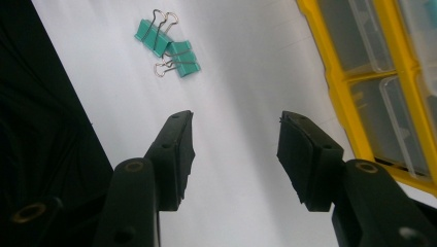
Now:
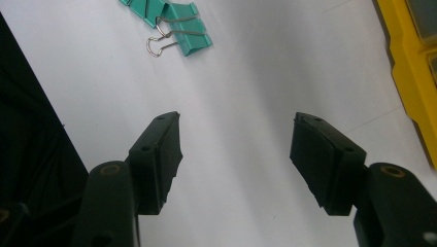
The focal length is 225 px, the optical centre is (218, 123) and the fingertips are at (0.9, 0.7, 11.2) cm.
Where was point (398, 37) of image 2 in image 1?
[329, 69]
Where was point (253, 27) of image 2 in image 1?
[230, 58]
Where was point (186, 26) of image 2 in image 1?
[182, 57]
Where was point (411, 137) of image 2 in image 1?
[343, 140]
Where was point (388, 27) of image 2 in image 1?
[324, 61]
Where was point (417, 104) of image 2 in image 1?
[344, 116]
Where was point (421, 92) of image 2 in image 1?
[344, 108]
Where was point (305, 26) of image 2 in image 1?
[267, 58]
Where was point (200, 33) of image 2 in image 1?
[192, 62]
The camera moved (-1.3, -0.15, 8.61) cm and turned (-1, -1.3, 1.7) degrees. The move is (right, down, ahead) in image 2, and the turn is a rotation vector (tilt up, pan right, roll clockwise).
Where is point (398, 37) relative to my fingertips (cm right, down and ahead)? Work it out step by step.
Same point in image 1: (329, 69)
Lens distortion: small
With the camera's turn undone = (329, 69) rotated by (1, 1.3, -1.7) degrees = (334, 61)
Disparity in x = 334 - 398 = -64 px
Pixels from centre = 334 - 218 = 116 px
Depth = (focal length · move right - pixels from centre · move ahead) / disparity = (225 · (-1.3) - 116 · 8.61) / (-64) = (-292.5 - 998.76) / (-64) = -1291.26 / (-64) = 20.2 cm
Right of the camera ≈ 16.4 cm
Down from the camera ≈ -7.8 cm
Offset = (right, down, depth) - fingertips = (16.4, -7.8, 20.2) - (0.9, 0.7, 11.2) = (15.5, -8.5, 9.0) cm
Would the fingertips close on that exact spot? no
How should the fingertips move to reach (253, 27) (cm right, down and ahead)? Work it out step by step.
Same point in image 1: (230, 58)
Lens distortion: small
With the camera's turn undone = (230, 58) rotated by (1, 1.3, -1.7) degrees = (233, 53)
Disparity in y = 53 - 27 = 26 px
Pixels from centre = 53 - 123 = -70 px
Depth = (focal length · move down - pixels from centre · move ahead) / disparity = (225 · (-0.15) - (-70) · 8.61) / 26 = (-33.75 - (-602.7)) / 26 = 568.95 / 26 = 21.9 cm
Right of the camera = (x - centre x) · depth / focal length = (253 - 218) · 21.9 / 225 = 3.4 cm
Down from the camera = (y - centre y) · depth / focal length = (27 - 123) · 21.9 / 225 = -9.3 cm
Offset = (right, down, depth) - fingertips = (3.4, -9.3, 21.9) - (0.9, 0.7, 11.2) = (2.5, -10.0, 10.7) cm
Would the fingertips close on that exact spot? no
